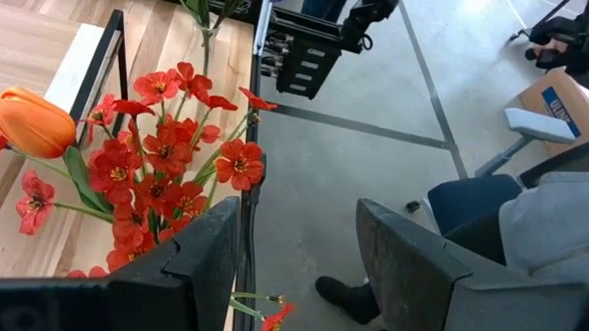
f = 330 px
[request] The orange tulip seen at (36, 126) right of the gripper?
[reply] no
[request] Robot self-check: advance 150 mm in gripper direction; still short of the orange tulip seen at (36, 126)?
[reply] no
